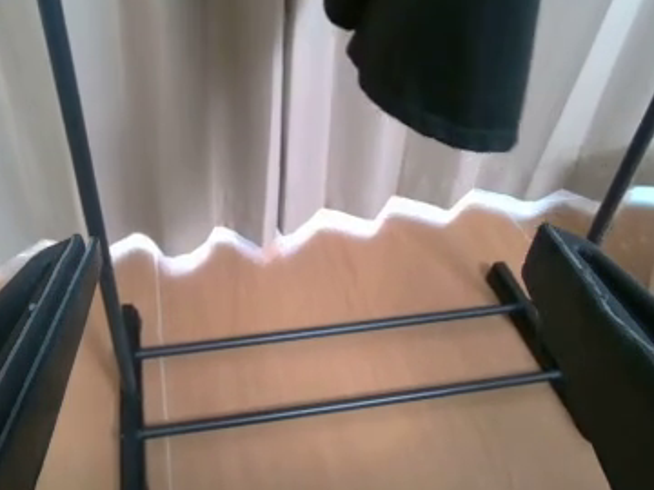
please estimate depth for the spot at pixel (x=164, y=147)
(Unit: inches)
43.3 inches

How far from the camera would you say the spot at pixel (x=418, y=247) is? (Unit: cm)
137.6 centimetres

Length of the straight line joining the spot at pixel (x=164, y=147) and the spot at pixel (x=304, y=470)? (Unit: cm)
63.1 centimetres

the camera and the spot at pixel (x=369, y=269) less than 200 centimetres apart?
yes

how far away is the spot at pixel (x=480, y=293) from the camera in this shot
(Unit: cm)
127.3 centimetres

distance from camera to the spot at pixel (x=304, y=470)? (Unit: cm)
93.8 centimetres

